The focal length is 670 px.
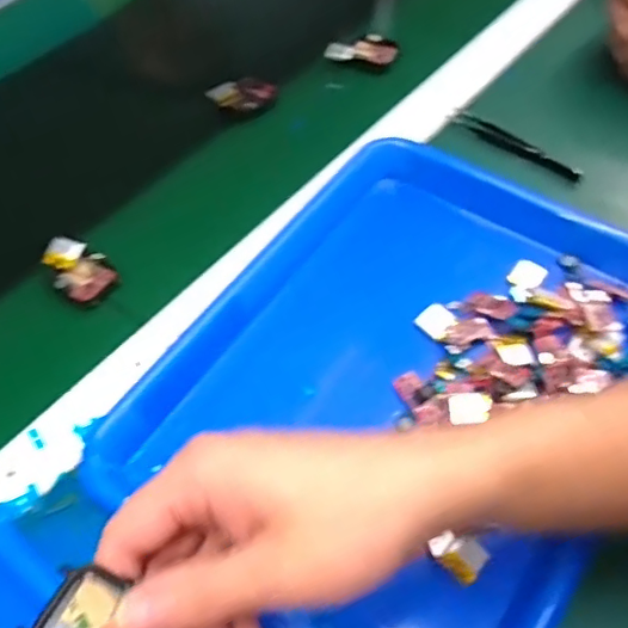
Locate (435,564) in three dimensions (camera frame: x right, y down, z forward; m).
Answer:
(0.063, 0.131, 0.343)

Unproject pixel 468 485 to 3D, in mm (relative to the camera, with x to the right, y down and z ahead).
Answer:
(54, 61, 234)

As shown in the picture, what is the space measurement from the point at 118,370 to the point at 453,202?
260 mm

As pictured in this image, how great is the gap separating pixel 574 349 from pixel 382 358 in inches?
4.69

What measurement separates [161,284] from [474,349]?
0.715 ft

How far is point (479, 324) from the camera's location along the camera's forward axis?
1.381 feet

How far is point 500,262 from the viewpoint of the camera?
1.508ft

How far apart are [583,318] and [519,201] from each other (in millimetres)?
97

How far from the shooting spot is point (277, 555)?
21.9 cm

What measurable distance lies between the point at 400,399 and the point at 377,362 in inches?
1.19

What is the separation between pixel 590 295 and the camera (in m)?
0.434

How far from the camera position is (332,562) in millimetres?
219

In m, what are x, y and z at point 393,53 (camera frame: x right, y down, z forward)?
(0.067, -0.224, 0.604)

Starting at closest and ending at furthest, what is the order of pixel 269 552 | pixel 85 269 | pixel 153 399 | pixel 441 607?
pixel 269 552
pixel 441 607
pixel 153 399
pixel 85 269

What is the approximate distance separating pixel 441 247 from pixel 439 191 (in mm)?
47

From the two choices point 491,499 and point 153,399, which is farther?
point 153,399

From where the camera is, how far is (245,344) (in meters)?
0.415

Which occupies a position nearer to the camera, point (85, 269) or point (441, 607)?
point (441, 607)

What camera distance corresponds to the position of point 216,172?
0.536 metres

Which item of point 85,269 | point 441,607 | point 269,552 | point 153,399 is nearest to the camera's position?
point 269,552

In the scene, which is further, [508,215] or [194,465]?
[508,215]

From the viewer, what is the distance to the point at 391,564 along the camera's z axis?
221 millimetres

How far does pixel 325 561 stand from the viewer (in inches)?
8.63
